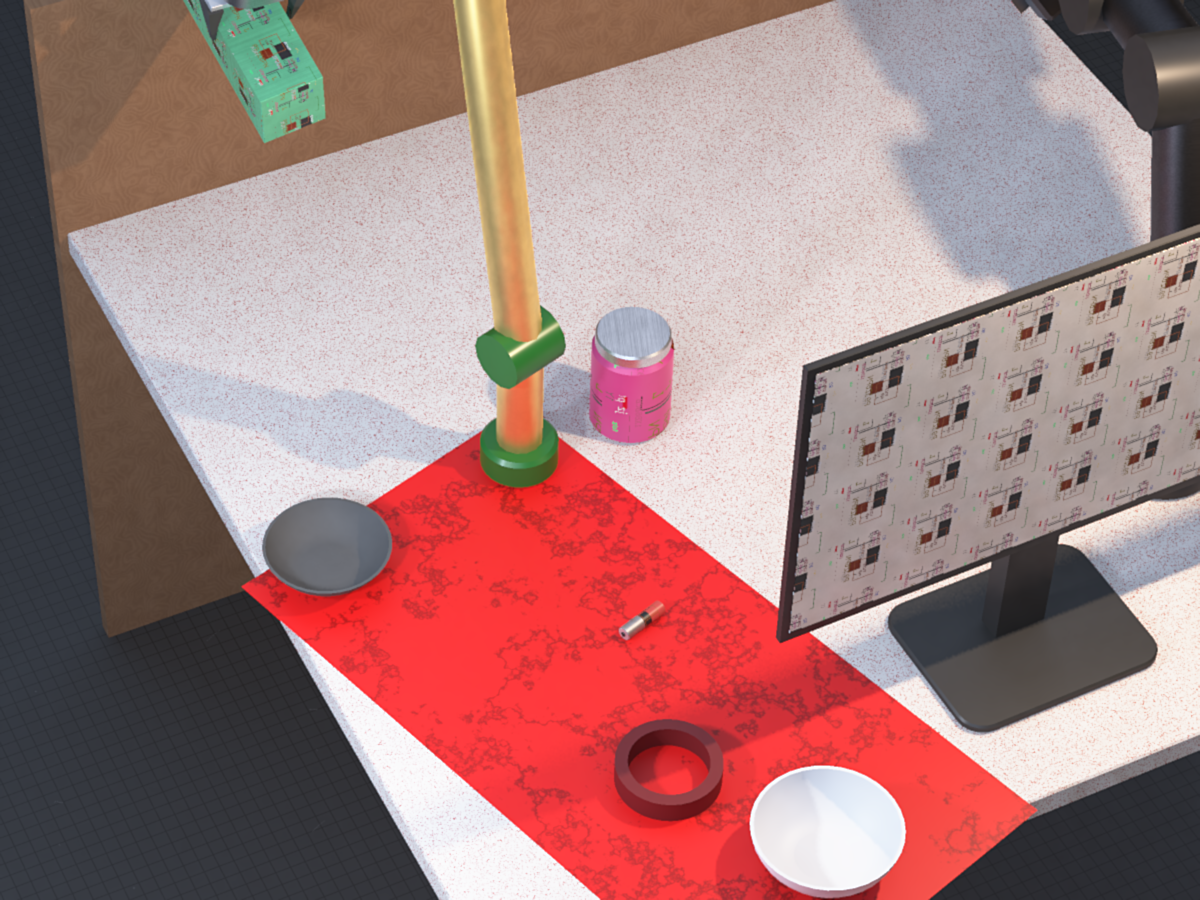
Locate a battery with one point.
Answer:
(642, 620)

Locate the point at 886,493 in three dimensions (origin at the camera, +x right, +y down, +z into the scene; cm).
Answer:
(25.0, 3.8, 286.5)

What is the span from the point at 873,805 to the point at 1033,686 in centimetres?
22.6

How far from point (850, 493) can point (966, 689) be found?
1.094 feet

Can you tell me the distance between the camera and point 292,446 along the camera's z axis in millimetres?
3293

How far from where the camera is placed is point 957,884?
12.304 ft

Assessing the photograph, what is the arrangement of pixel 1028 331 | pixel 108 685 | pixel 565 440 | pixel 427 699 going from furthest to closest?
pixel 108 685 > pixel 565 440 > pixel 427 699 > pixel 1028 331

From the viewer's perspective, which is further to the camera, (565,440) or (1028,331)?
(565,440)

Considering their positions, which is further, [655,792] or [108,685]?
[108,685]

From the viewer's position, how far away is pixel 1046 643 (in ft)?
10.257

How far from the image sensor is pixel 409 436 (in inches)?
130.21

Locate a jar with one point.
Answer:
(631, 375)

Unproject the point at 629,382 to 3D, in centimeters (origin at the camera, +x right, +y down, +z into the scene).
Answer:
(2.9, -6.7, 323.9)

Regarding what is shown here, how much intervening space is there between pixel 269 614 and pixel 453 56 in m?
0.792

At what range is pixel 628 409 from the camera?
326.6 cm

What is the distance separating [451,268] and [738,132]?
38.6cm

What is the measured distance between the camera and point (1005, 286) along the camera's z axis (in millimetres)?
3483

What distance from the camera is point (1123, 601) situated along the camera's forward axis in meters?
3.168

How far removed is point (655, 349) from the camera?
322.9 centimetres
